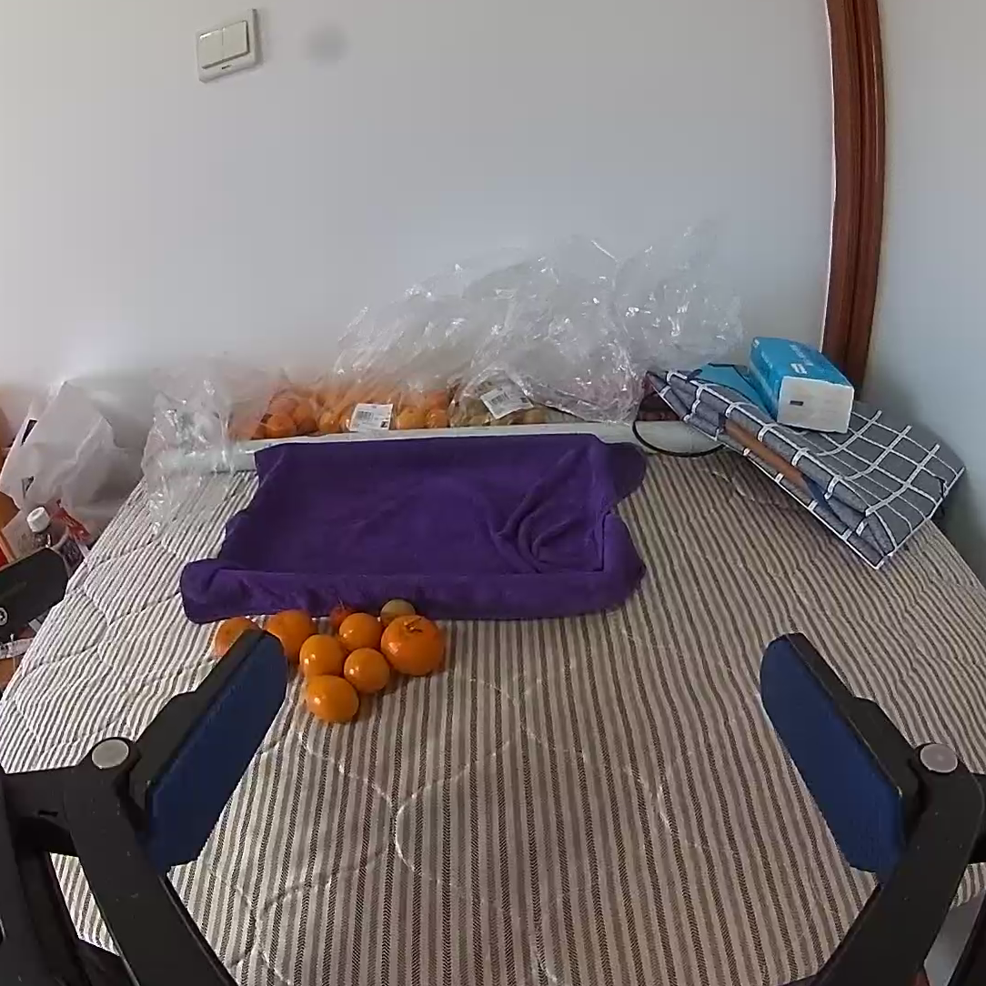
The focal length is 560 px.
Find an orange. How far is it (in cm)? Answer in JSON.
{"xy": [414, 650], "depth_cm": 35.4}
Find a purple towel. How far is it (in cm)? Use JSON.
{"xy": [469, 528], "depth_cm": 49.1}
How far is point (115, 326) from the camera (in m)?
0.65
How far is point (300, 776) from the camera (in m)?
0.30
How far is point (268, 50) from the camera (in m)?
0.49
